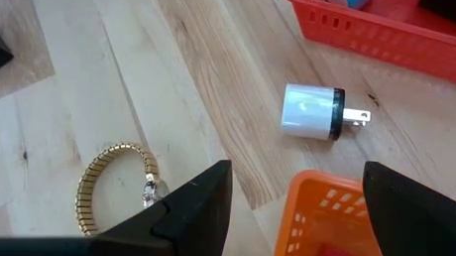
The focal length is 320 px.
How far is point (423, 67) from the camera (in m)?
0.206
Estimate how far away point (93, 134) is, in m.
0.213
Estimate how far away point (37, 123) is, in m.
0.217
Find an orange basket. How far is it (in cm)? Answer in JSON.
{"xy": [325, 216], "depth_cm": 18.8}
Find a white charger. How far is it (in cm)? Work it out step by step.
Location: (314, 117)
Edge pixels: (282, 109), (370, 117)
Span in the image = √((370 − 282)² + (117 − 109)²) = 88 px
True span ≈ 5.2 cm
Depth = focal length × true span ÷ span in the image = 320 × 5.2 ÷ 88 = 18.9 cm
